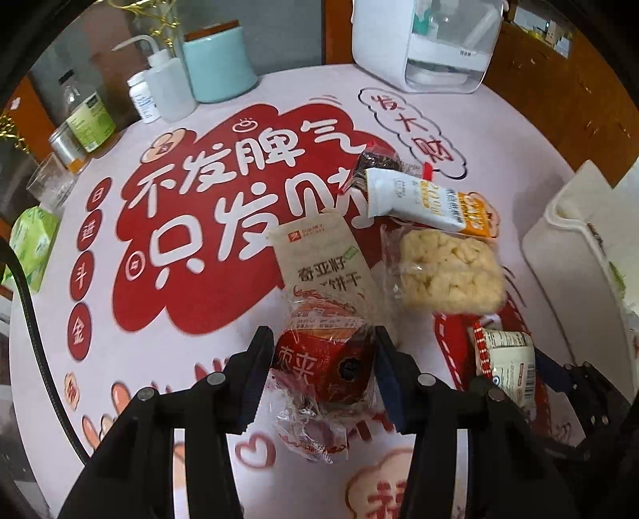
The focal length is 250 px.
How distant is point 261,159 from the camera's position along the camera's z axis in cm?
23.0

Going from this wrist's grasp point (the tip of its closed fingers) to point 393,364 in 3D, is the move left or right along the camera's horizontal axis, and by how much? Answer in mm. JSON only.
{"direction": "right", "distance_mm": 28}

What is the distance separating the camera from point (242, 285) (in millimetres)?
175

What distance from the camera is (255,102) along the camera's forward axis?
0.29 metres

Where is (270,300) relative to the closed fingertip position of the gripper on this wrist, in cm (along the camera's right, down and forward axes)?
(-3.3, -1.4, 4.0)

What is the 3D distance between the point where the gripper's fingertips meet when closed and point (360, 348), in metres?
0.04

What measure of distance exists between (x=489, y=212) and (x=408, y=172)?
0.312ft

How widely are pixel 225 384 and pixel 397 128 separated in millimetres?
309

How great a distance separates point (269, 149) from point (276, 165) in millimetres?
30

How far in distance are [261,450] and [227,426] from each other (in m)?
0.10

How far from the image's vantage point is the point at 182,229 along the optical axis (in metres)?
0.20

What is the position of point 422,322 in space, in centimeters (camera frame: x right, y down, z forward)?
(7.5, 3.7, 16.2)

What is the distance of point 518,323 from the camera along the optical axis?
0.514ft

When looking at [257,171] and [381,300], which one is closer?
[381,300]

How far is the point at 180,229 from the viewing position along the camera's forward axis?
19.7cm

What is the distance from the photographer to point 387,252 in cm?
16.1

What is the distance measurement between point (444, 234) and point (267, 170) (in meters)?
0.17

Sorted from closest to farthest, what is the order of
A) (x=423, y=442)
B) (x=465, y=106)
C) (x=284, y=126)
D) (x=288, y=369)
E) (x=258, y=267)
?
(x=423, y=442) → (x=288, y=369) → (x=258, y=267) → (x=284, y=126) → (x=465, y=106)

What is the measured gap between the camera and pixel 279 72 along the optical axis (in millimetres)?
339

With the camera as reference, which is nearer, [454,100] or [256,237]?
[256,237]

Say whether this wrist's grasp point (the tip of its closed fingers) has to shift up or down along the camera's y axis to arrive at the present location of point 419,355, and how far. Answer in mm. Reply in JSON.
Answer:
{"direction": "down", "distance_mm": 24}

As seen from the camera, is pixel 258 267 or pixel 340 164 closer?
pixel 258 267

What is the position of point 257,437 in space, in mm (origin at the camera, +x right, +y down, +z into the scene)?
(-40, 110, 131)

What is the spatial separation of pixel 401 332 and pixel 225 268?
138 mm

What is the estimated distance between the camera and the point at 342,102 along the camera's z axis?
0.28 metres

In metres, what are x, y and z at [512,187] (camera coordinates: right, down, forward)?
(0.244, -0.105, 0.222)

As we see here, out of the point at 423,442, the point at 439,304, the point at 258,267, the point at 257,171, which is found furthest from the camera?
the point at 257,171
